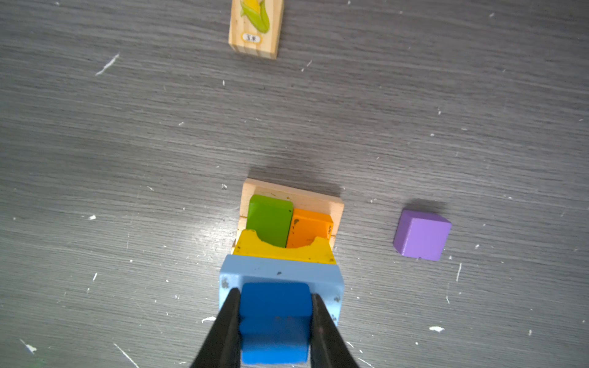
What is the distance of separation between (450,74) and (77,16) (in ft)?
0.836

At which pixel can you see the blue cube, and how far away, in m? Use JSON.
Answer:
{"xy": [274, 321], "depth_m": 0.077}

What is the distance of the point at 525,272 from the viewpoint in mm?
171

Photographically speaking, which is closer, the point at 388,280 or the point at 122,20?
the point at 122,20

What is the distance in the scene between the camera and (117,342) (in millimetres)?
213

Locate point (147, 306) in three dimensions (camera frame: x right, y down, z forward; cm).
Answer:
(-13.0, 11.0, 19.9)

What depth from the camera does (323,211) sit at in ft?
0.493

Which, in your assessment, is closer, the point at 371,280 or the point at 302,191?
the point at 302,191

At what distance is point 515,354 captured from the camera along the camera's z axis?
19.1 centimetres

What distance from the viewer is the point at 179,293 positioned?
0.193 metres

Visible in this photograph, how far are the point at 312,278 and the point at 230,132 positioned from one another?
11.0cm

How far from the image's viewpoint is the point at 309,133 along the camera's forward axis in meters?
0.152

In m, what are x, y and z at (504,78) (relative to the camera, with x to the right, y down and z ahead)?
(0.148, -0.067, 0.137)

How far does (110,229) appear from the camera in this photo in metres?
0.180

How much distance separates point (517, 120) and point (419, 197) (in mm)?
78

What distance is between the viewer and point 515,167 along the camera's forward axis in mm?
151

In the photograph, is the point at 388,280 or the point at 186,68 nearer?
the point at 186,68

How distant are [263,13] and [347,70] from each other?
0.205ft
